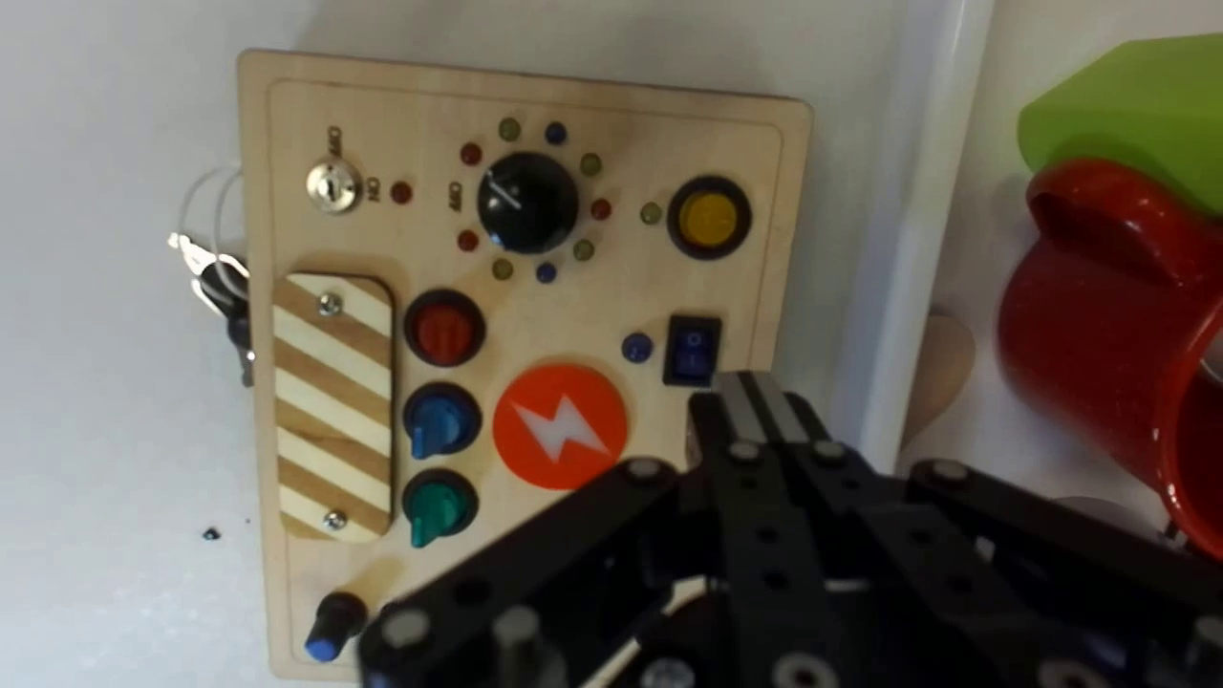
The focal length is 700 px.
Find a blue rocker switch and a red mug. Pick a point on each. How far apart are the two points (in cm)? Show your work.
Blue rocker switch: at (692, 351), depth ≈ 20.1 cm
Red mug: at (1081, 324), depth ≈ 19.5 cm
Difference in the image plane ≈ 10.7 cm
Depth difference = 20.1 - 19.5 = 0.6 cm
Straight-line distance = √(difference in the image plane² + depth difference²) = √(10.7² + 0.6²) = 10.7 cm
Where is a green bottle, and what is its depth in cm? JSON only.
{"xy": [1137, 123], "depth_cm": 17.0}
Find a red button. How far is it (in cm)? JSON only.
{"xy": [446, 330], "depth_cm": 19.5}
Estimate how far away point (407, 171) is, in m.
0.185
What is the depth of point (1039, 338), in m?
0.214
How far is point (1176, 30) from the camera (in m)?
0.209
